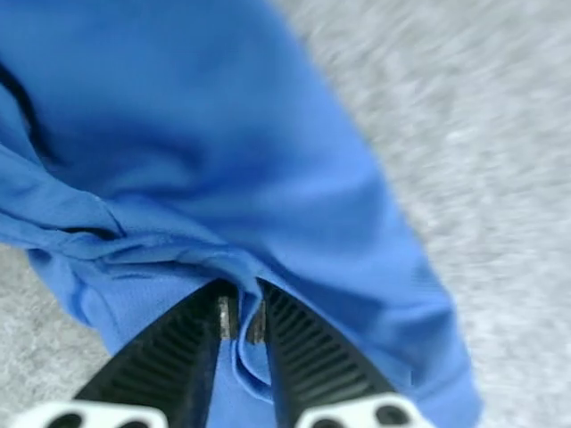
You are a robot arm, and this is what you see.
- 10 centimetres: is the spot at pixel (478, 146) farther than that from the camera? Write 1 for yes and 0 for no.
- 1
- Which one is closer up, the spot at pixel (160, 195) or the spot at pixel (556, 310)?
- The spot at pixel (160, 195)
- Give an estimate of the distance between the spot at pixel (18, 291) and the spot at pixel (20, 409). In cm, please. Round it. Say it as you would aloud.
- Five centimetres
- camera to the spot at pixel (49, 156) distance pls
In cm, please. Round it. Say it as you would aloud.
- Thirteen centimetres
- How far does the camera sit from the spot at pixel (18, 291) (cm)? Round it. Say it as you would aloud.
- Fourteen centimetres
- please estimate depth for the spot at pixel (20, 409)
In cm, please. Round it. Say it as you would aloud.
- Fifteen centimetres
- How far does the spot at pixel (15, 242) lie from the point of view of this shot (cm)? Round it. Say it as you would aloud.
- Thirteen centimetres
